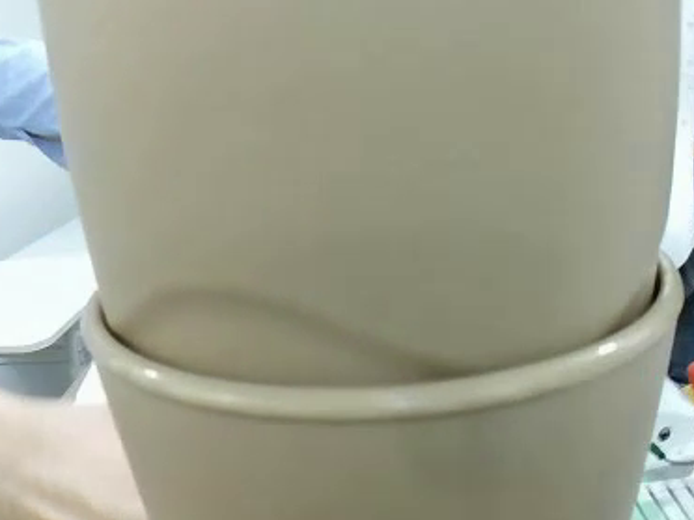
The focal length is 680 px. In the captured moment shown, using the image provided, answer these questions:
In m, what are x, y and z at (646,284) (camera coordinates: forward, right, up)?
(0.071, 0.034, -0.002)

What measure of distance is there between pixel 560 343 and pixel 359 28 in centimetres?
3.5

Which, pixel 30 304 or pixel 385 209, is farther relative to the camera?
pixel 30 304

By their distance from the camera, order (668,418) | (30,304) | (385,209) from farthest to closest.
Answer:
1. (30,304)
2. (668,418)
3. (385,209)

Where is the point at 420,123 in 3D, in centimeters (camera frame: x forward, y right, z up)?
(5.5, 0.6, 1.1)

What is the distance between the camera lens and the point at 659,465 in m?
0.845

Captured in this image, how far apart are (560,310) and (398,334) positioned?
0.64 inches

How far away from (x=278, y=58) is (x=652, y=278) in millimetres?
48

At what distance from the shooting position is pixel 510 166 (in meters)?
0.057

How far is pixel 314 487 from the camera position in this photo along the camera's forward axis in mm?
64

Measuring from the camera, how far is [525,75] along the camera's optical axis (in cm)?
5.5

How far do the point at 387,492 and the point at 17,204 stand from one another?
8.968 ft

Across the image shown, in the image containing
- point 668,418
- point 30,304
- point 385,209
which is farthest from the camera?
point 30,304

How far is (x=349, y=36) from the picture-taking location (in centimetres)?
5.2

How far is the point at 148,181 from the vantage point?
6.2 cm

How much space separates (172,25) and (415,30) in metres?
0.020

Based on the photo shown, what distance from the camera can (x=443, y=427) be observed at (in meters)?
0.061

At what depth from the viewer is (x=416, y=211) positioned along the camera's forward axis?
0.188ft

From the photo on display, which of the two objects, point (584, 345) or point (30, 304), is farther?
point (30, 304)

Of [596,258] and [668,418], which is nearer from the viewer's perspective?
[596,258]

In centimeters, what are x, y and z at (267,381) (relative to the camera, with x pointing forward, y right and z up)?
(6.4, -0.8, -1.2)

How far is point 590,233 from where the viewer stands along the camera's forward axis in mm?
62
